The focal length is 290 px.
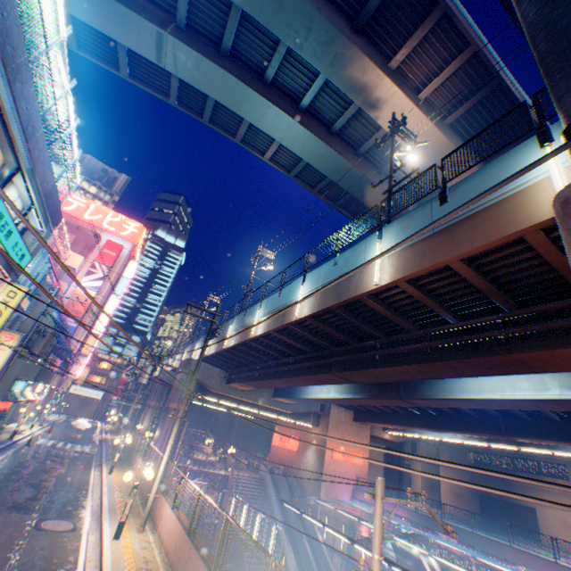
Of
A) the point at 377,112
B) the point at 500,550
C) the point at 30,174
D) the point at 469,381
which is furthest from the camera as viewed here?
the point at 500,550

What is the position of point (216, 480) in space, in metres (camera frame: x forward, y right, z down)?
(30.03, -7.27, 20.51)

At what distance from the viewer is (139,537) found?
1059 cm

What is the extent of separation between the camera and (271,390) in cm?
3084

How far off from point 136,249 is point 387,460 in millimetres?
54144

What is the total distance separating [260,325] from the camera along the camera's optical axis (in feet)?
57.0

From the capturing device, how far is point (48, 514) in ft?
37.0

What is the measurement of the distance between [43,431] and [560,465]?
5891 cm

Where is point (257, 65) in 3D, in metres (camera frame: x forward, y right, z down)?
(18.42, -1.81, -14.19)

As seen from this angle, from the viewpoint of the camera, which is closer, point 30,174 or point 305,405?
point 30,174

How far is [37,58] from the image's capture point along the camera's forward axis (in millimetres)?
9492

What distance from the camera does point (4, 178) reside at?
37.4 ft

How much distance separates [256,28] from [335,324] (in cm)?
1769

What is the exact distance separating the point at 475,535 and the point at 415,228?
2555 cm

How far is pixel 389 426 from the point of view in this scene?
31500 mm

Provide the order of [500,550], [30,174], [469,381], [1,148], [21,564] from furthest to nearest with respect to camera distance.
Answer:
[500,550]
[469,381]
[30,174]
[1,148]
[21,564]

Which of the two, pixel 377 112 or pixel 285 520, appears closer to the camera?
pixel 377 112

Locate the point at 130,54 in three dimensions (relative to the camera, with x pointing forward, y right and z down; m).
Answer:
(19.56, -10.61, -15.80)

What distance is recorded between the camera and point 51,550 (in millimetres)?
8844

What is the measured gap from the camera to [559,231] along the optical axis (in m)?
5.20

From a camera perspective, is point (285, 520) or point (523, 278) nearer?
point (523, 278)

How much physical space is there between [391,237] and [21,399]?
2995 cm

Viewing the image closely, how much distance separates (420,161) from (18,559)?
87.3 feet
